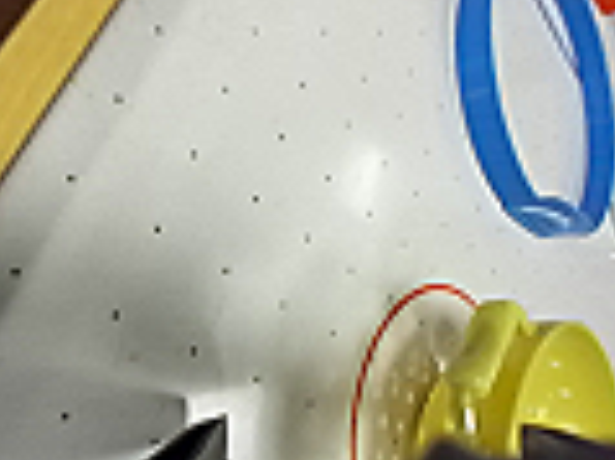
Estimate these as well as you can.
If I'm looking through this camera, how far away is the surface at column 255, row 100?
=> 155 mm
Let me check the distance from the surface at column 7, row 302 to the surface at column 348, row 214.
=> 116 mm
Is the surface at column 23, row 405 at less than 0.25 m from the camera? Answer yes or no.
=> yes
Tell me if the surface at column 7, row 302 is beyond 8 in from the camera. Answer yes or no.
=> no
